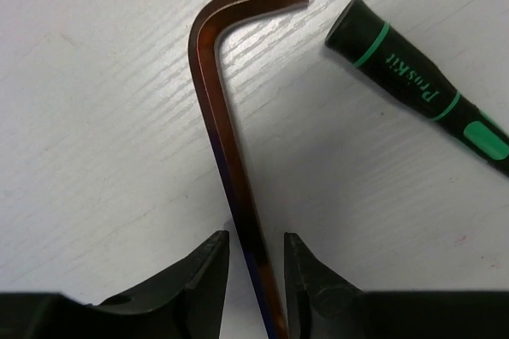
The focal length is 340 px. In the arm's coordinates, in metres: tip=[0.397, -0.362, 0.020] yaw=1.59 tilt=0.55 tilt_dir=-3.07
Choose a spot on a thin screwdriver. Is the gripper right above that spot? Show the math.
Thin screwdriver: at (365, 40)
Spot straight below the gripper: (255, 238)
Gap right in the image ≈ 0.038 m
Gap up in the image ≈ 0.078 m
Image right, in the arm's axes = (cos(yaw), sin(yaw)) = (cos(1.59), sin(1.59)) = (-0.019, 1.000)
Image up, in the arm's axes = (-sin(yaw), cos(yaw)) = (-1.000, -0.019)
Move = gap right * image right + gap up * image up = 0.038 * (-0.019, 1.000) + 0.078 * (-1.000, -0.019) = (-0.079, 0.037) m
New position = tip + move = (0.397, -0.362) + (-0.079, 0.037) = (0.318, -0.325) m
Distance to move = sqrt((-0.079)^2 + 0.037^2) = 0.087 m
Lined up (within 0.02 m)? 0.087 >= 0.02, so no
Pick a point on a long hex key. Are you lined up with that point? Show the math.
Long hex key: at (228, 9)
Spot straight below the gripper: (255, 238)
Gap right in the image ≈ -0.008 m
Gap up in the image ≈ 0.090 m
Image right, in the arm's axes = (cos(yaw), sin(yaw)) = (cos(1.59), sin(1.59)) = (-0.019, 1.000)
Image up, in the arm's axes = (-sin(yaw), cos(yaw)) = (-1.000, -0.019)
Move = gap right * image right + gap up * image up = -0.008 * (-0.019, 1.000) + 0.090 * (-1.000, -0.019) = (-0.090, -0.010) m
New position = tip + move = (0.397, -0.362) + (-0.090, -0.010) = (0.307, -0.372) m
Distance to move = sqrt((-0.090)^2 + (-0.010)^2) = 0.091 m
Lined up (within 0.02 m)? 0.091 >= 0.02, so no
